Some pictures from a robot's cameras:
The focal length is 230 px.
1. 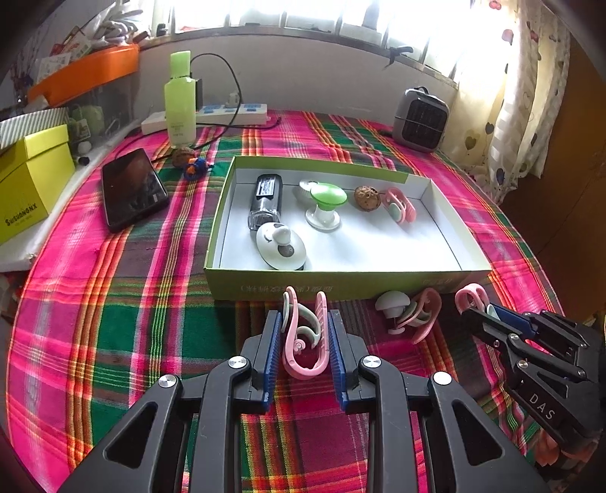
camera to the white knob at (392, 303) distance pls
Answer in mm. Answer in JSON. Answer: {"result_mm": 150}
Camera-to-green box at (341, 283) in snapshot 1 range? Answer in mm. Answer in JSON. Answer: {"result_mm": 149}
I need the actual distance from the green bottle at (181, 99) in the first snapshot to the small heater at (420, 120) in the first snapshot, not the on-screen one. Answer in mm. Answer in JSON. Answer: {"result_mm": 441}
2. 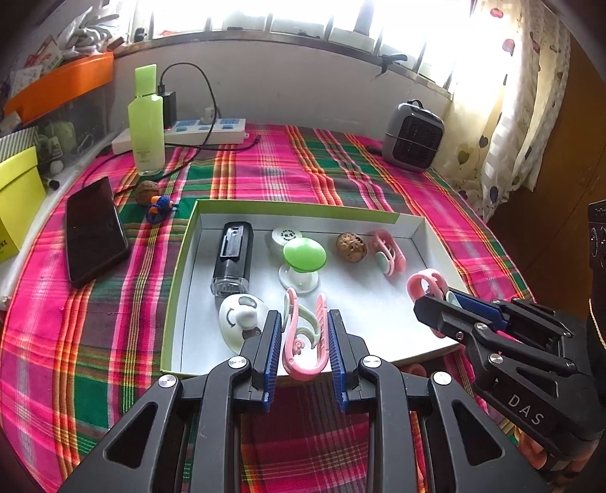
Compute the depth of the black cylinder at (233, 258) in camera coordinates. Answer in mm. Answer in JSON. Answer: {"result_mm": 168}
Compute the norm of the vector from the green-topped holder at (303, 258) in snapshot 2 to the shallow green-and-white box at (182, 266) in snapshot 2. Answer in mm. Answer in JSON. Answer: {"result_mm": 89}
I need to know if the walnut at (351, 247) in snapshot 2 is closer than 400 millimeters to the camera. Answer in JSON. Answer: {"result": true}
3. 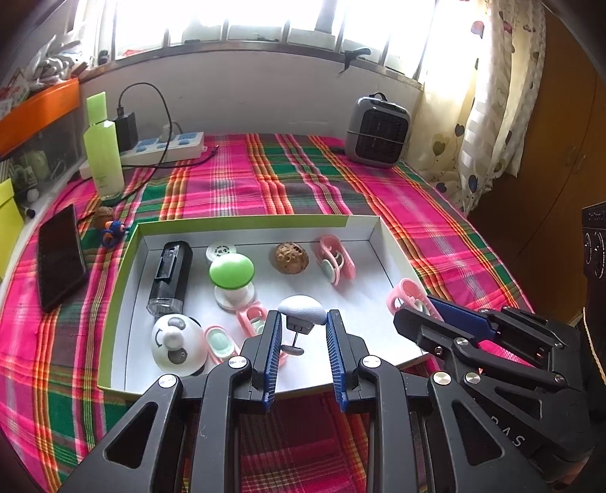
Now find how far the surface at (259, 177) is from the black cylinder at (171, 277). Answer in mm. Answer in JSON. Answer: {"result_mm": 210}
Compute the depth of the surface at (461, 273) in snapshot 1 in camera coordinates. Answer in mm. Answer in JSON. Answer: {"result_mm": 161}
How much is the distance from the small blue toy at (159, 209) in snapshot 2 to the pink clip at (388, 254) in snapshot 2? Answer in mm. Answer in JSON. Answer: {"result_mm": 234}
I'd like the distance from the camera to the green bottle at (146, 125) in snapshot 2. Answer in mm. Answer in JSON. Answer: {"result_mm": 209}
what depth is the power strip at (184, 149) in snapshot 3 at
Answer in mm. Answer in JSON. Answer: {"result_mm": 322}
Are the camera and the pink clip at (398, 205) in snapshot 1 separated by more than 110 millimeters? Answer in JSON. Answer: {"result": true}
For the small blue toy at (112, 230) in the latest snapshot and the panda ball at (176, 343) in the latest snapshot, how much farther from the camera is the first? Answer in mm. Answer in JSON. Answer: {"result_mm": 59}
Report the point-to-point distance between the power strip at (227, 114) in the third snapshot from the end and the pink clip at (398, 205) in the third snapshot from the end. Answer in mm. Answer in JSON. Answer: {"result_mm": 335}
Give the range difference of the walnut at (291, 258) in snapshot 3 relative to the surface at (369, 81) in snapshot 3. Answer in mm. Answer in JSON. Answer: {"result_mm": -290}
